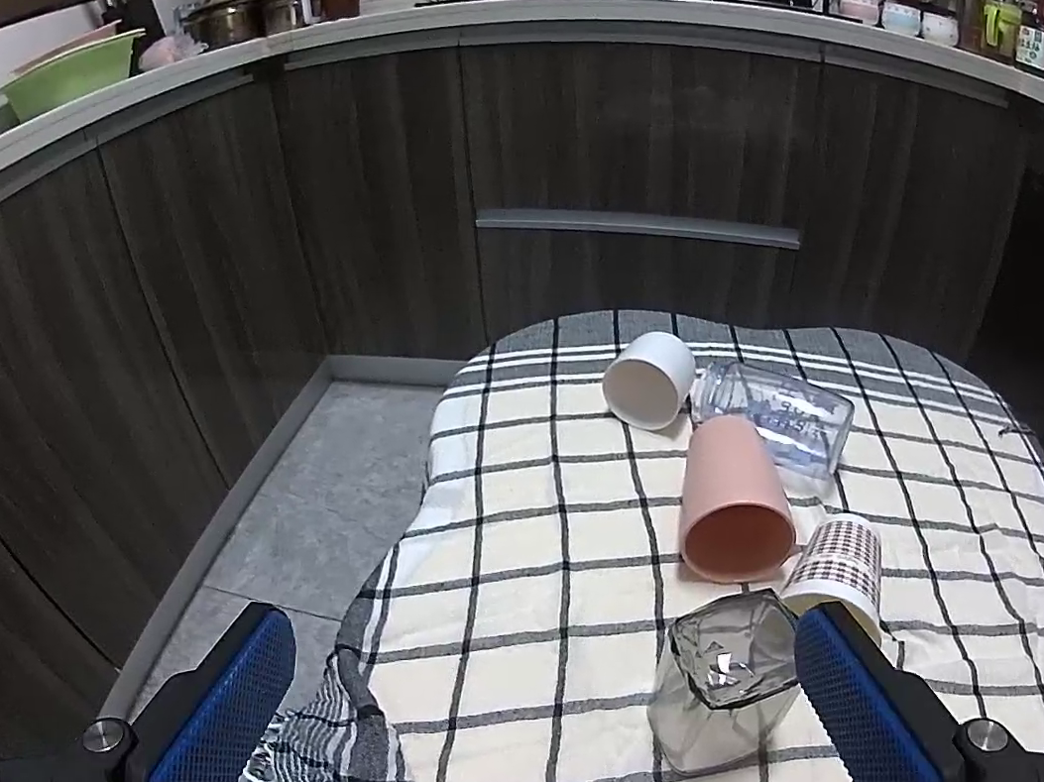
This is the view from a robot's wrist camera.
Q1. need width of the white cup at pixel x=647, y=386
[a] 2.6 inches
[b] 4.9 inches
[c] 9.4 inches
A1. a

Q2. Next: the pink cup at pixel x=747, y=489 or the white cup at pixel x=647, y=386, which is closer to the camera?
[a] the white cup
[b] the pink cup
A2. b

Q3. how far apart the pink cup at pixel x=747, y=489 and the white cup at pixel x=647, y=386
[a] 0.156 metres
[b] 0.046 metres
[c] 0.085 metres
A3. a

